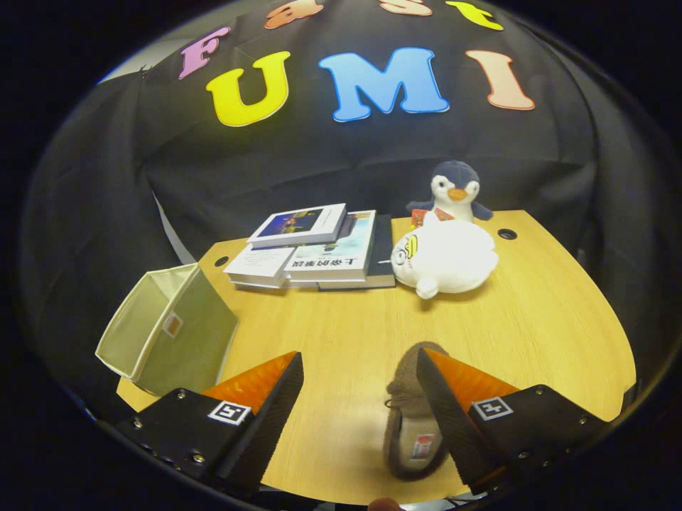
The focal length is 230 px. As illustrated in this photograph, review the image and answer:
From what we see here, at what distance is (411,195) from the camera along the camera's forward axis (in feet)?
2.263

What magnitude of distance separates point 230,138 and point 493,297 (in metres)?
0.915

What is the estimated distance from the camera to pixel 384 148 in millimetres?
613

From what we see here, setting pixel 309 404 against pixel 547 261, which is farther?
pixel 547 261

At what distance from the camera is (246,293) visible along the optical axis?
0.534 meters

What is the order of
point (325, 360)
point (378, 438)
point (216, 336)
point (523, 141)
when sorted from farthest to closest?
point (523, 141) → point (216, 336) → point (325, 360) → point (378, 438)

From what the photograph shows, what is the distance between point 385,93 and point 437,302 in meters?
0.645

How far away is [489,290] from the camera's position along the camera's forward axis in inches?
13.95

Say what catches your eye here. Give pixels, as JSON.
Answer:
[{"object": "brown shoe", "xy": [411, 419]}]

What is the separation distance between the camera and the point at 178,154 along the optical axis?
0.692 m

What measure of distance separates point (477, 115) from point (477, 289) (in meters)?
0.571

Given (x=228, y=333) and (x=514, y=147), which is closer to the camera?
(x=228, y=333)

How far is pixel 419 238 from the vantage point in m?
0.389

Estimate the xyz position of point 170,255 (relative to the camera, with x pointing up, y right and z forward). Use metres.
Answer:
(0.013, -0.842, 0.926)

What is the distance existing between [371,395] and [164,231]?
1157 millimetres

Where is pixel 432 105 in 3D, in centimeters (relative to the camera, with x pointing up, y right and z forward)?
(49.8, 24.5, 49.2)

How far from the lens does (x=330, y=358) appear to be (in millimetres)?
331

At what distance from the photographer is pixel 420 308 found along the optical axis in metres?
0.371
